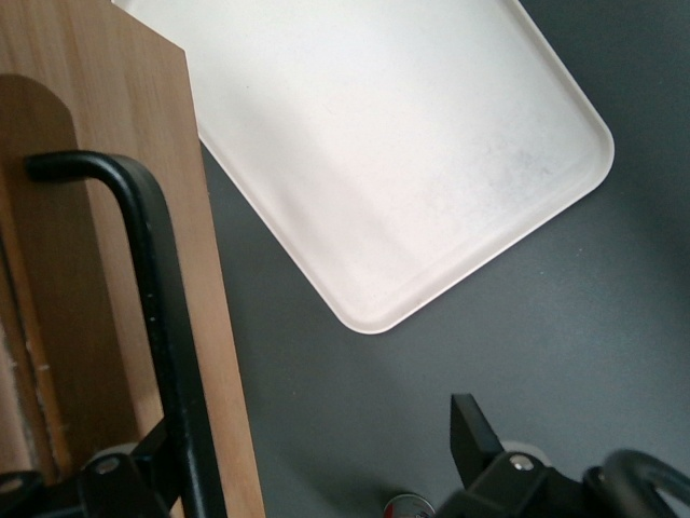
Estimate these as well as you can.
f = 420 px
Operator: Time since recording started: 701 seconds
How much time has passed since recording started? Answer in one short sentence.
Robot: 701 seconds have passed since recording started.
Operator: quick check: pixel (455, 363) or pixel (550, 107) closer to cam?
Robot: Pixel (550, 107) is nearer.
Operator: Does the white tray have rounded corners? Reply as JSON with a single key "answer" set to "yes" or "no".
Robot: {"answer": "yes"}
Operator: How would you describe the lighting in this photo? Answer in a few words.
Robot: Soft and rather dim
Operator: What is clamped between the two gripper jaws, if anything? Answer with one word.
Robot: Nothing
